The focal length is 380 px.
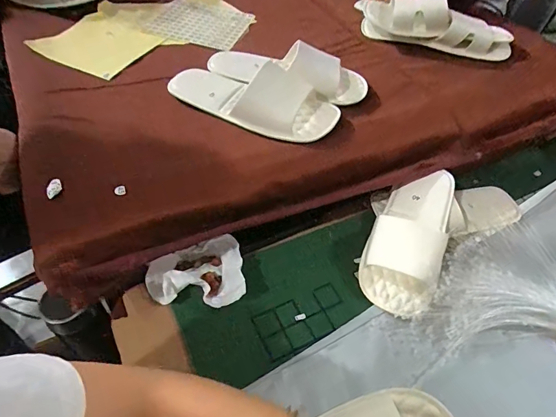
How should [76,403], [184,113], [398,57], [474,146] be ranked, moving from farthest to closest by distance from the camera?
[398,57] → [474,146] → [184,113] → [76,403]

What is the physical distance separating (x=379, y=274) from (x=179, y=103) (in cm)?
35.9

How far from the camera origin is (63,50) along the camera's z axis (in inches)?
23.68

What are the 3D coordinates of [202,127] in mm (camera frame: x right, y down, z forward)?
(-103, -110, 522)

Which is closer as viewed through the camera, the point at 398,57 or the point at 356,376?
the point at 356,376

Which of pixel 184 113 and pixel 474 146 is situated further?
pixel 474 146

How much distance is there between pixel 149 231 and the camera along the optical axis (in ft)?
1.40

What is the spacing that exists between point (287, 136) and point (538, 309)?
15.14 inches

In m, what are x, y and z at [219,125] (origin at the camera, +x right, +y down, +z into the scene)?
(-0.079, -0.113, 0.524)

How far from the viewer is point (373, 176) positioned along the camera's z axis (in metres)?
0.53

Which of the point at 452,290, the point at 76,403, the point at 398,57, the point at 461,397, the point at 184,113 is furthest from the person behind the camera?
the point at 398,57

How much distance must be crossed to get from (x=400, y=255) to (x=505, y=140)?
299 millimetres

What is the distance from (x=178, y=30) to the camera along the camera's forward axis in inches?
27.85

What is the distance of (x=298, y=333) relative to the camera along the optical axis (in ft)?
1.51

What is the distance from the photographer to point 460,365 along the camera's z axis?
0.44m

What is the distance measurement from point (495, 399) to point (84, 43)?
73.7cm

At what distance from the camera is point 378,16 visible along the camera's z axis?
69.5 cm

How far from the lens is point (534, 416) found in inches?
16.36

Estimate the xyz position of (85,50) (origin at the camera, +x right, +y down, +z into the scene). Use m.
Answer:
(-0.303, -0.248, 0.607)

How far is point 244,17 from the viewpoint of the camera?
738 millimetres

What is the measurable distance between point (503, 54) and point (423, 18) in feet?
0.55

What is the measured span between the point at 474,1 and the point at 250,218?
0.77m

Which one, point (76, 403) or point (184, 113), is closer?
point (76, 403)
